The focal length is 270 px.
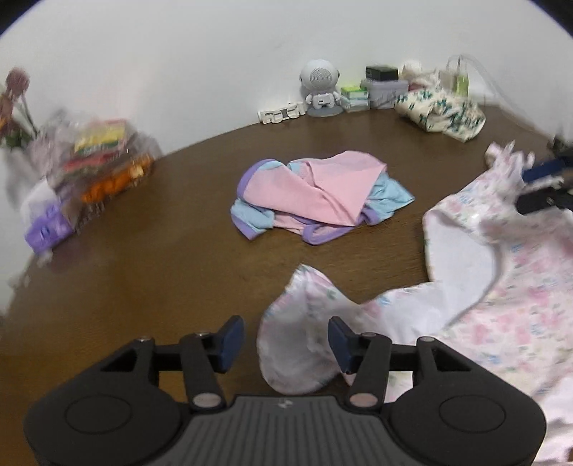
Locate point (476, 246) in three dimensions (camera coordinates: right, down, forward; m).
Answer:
(0.196, -0.013, 0.225)

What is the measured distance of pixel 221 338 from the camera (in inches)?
4.03

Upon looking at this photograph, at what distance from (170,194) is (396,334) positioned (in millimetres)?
420

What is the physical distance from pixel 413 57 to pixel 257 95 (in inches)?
16.55

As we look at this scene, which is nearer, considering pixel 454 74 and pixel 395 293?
pixel 395 293

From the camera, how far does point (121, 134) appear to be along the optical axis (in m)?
0.456

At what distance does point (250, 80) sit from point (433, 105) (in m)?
0.399

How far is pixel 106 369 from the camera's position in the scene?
2.71 inches

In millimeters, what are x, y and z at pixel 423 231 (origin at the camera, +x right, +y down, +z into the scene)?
(143, -29, 252)

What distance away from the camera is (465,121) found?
37.8 cm

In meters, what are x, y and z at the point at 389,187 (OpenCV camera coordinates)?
(0.124, -0.087, 0.297)

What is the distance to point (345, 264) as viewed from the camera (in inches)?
10.06

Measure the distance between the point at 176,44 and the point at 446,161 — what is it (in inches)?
23.42

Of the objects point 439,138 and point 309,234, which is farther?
point 439,138

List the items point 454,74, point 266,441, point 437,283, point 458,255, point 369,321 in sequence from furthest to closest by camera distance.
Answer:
1. point 454,74
2. point 458,255
3. point 437,283
4. point 369,321
5. point 266,441

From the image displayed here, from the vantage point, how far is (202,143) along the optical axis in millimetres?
568

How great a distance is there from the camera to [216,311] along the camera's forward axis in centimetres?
25.0

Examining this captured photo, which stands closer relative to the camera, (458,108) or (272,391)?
(272,391)

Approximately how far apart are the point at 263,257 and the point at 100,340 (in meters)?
0.224

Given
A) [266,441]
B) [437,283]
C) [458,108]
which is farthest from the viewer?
[458,108]

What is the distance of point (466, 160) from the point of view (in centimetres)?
33.6

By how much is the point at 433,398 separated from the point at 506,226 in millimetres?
279

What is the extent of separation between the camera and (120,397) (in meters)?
0.053
